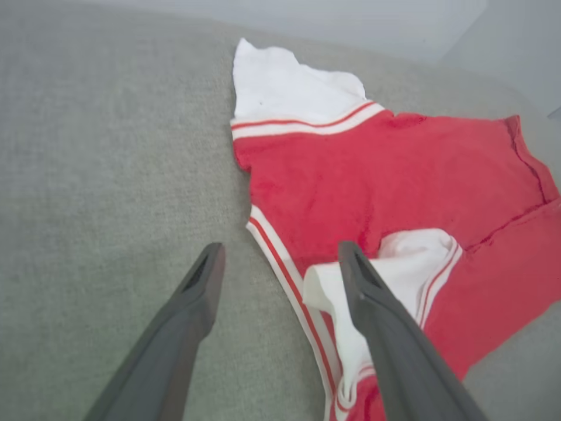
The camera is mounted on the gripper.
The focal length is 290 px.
**Question:** distance camera the garment seen at <392, 175>
**Answer:** 26.3 cm from the camera.

**Question:** Compute the depth of the point at <338, 181> in camera coordinates.
**Answer:** I'd estimate 23.5 cm.

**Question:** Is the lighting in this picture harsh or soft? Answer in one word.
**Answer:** Soft

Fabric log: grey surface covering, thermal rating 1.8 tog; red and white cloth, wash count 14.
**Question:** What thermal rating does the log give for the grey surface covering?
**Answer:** The log gives it a thermal rating of 1.8 tog.

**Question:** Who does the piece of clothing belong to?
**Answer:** The photo can't show who owns it, so I can't tell.

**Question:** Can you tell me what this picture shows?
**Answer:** A red and white piece of clothing lies partly folded on a grey surface, with two dark gripper fingers reaching in from the bottom edge.

**Question:** Give me the range from the camera to the point at <117, 52>.
**Answer:** The depth is 23.9 cm.

